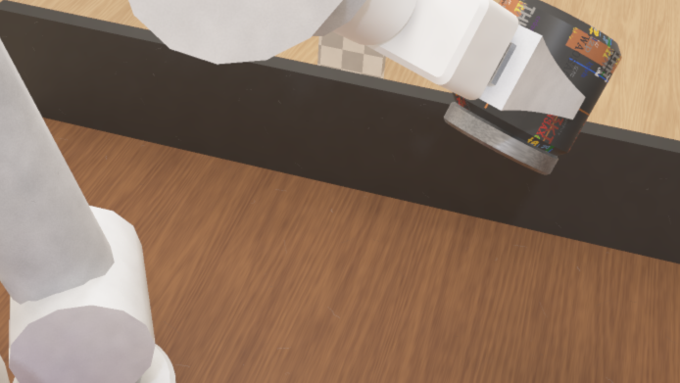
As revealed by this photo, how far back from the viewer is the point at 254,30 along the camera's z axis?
14.99 inches

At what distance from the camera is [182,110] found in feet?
3.155

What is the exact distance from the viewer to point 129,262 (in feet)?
2.109

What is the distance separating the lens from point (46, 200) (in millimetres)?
557

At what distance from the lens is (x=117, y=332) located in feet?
1.987

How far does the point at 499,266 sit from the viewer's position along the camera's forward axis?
0.881 meters

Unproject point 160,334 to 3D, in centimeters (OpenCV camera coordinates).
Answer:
(-15.0, 12.0, 79.1)

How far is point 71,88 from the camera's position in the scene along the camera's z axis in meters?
0.987

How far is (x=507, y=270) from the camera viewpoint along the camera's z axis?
878 mm

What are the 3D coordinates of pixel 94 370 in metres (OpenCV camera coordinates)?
(-0.161, 0.118, 0.622)

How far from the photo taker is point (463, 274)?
0.870 m

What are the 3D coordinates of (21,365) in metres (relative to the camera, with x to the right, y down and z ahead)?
(-0.203, 0.111, 0.603)

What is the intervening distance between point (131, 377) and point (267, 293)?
0.217 m

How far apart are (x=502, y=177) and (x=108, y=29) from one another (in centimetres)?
41.1
